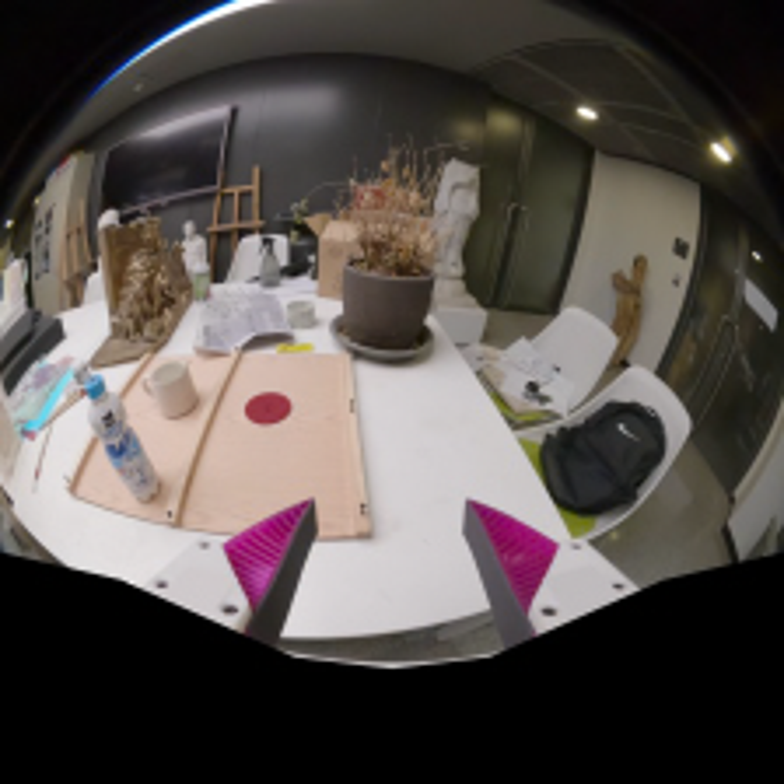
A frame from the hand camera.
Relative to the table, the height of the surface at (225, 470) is 0.0 inches.
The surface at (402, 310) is 5.0 inches above the table.
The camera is 14.8 inches above the table.
